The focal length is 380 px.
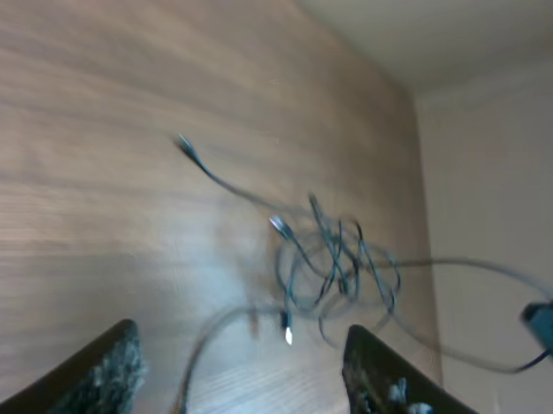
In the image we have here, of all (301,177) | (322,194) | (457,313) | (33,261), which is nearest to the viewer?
(33,261)

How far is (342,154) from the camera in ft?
2.11

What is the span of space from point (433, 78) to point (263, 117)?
1.980 feet

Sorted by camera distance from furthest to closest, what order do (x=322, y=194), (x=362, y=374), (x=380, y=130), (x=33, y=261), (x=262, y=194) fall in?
(x=380, y=130) > (x=322, y=194) > (x=262, y=194) > (x=33, y=261) > (x=362, y=374)

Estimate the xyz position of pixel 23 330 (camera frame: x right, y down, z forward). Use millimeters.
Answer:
(-174, 85, 242)

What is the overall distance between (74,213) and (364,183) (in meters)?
0.53

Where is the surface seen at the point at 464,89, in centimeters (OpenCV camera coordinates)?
(45.4, -28.6, 93.8)

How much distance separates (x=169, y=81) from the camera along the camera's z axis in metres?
0.37

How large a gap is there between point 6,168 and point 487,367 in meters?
1.00

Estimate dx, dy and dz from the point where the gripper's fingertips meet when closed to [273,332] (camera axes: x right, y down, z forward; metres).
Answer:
(0.004, 0.117, 0.353)

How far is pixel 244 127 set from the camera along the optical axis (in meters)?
0.45

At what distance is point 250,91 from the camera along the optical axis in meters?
0.47

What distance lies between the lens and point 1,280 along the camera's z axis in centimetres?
23.5

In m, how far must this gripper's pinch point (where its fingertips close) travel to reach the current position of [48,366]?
0.23

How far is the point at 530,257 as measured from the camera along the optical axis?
84.5 cm

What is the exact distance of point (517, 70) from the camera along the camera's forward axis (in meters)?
0.88

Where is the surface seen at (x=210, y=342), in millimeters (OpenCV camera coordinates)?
(-67, 135, 369)

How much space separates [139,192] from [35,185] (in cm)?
8.7

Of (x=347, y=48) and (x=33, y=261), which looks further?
(x=347, y=48)

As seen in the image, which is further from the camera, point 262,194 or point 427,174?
point 427,174

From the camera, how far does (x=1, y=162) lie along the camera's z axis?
0.24 metres

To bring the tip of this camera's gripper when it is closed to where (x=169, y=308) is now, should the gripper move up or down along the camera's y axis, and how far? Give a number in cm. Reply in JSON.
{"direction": "down", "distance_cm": 6.0}

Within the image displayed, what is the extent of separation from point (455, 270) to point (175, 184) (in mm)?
801

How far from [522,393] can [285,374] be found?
66.7cm

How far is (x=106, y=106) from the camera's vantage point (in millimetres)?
311

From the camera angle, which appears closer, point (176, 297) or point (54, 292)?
point (54, 292)

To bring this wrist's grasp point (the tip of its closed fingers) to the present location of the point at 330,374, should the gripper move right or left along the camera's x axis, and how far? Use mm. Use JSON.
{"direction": "right", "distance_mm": 83}
